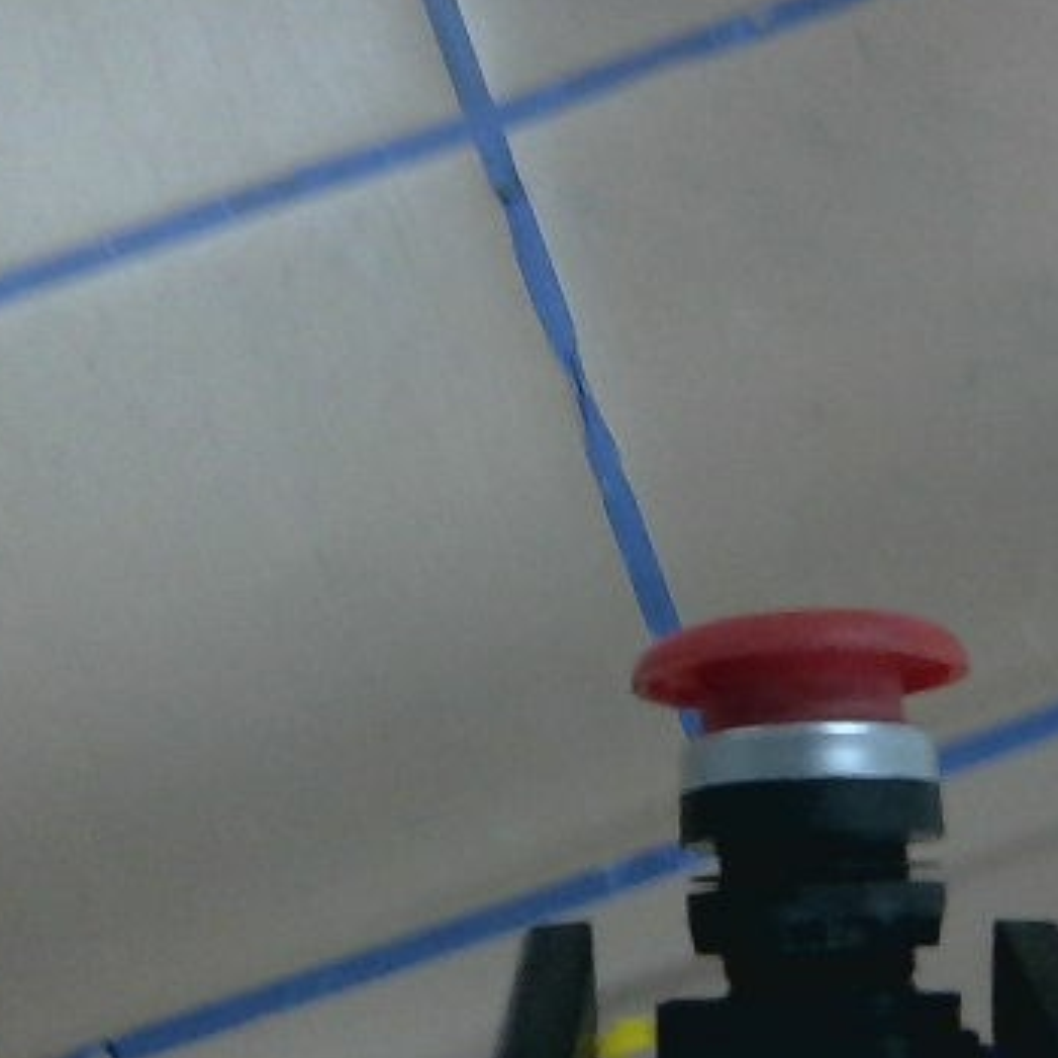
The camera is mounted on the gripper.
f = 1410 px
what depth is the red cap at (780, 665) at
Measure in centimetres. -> 15.3 centimetres
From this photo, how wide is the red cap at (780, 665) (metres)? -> 0.011 metres
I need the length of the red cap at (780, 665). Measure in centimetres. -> 3.7 centimetres
